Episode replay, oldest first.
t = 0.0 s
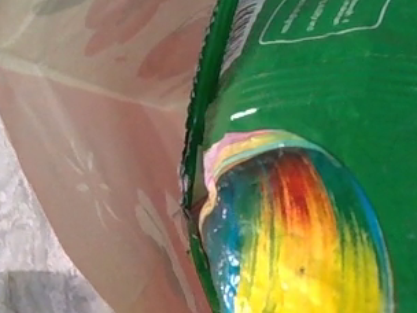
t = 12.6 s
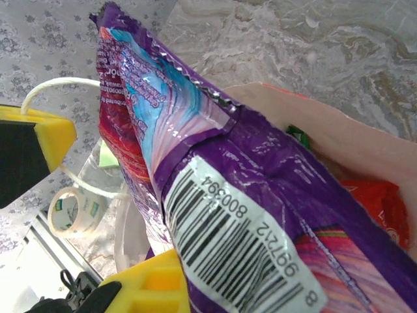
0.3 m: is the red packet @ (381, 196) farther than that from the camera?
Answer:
No.
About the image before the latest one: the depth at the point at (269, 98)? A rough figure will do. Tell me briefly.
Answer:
The point at (269, 98) sits about 0.07 m away.
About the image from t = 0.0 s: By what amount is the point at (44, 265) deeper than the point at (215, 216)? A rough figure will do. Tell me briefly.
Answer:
Something like 0.29 m.
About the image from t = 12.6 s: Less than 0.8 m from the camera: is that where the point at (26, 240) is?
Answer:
Yes.
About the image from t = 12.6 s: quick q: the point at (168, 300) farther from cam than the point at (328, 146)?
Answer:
No.
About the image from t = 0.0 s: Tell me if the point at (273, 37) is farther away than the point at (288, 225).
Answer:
Yes.
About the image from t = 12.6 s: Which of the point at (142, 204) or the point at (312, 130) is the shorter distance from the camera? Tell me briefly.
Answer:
The point at (142, 204) is the nearer one.
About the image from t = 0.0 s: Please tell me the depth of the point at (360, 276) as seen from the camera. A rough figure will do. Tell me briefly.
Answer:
Estimated at 0.05 m.
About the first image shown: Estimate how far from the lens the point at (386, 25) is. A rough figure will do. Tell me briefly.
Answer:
It's about 0.07 m away.
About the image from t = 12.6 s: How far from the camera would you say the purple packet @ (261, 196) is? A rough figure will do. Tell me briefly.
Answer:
0.05 m.
